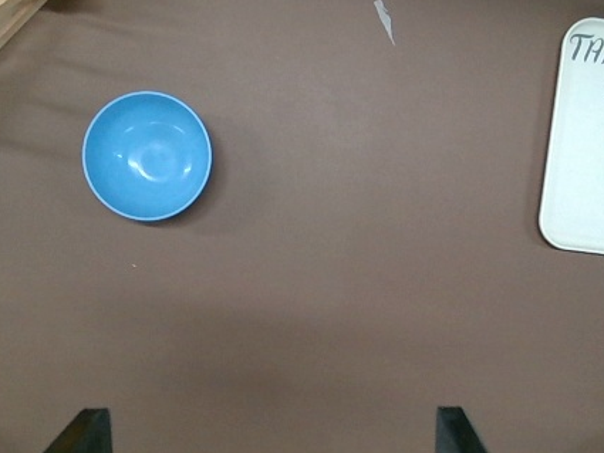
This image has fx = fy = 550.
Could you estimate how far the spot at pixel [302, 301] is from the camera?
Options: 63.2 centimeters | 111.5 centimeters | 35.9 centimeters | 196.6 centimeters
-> 63.2 centimeters
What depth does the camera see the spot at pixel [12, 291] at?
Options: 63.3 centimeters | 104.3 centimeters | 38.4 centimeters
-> 63.3 centimeters
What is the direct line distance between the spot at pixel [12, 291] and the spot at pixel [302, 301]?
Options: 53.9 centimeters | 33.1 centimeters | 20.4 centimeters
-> 33.1 centimeters
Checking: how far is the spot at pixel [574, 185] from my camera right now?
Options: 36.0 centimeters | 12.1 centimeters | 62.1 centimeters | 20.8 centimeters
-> 62.1 centimeters
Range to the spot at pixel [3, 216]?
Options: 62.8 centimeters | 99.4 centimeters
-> 62.8 centimeters
